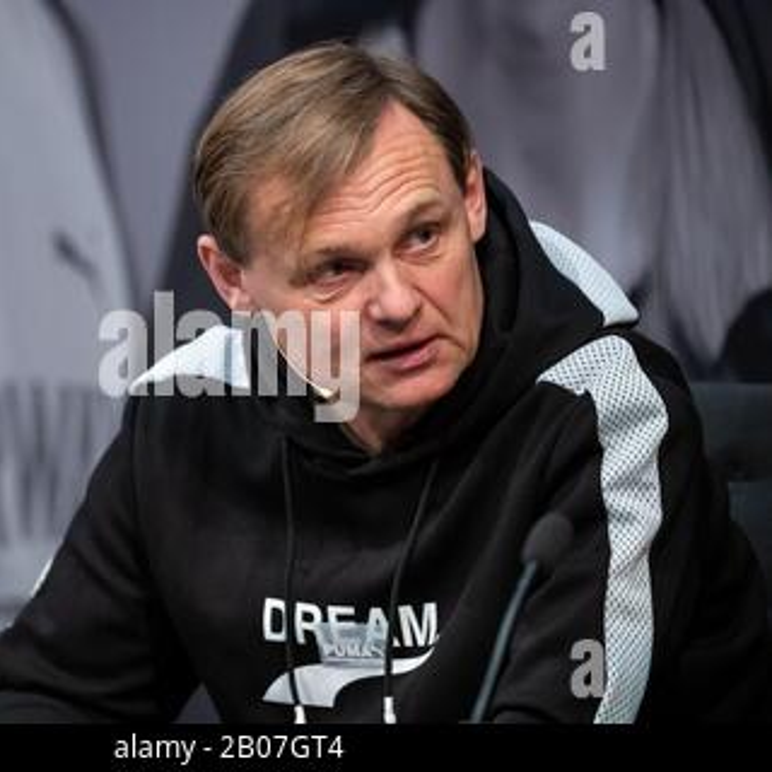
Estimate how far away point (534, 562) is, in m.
3.133
